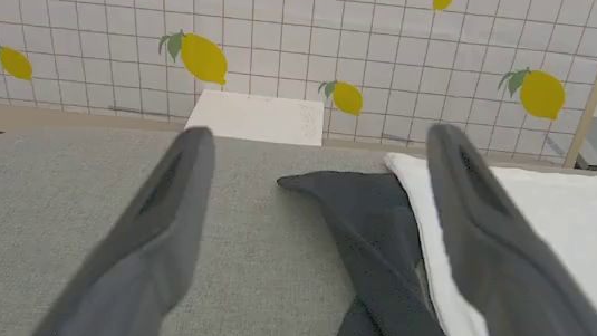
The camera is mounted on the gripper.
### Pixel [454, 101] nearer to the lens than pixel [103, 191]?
No

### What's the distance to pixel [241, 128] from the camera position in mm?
885

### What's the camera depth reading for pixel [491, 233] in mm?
94

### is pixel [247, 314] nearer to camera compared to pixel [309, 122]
Yes

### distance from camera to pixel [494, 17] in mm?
866

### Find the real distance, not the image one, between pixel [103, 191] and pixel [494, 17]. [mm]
707

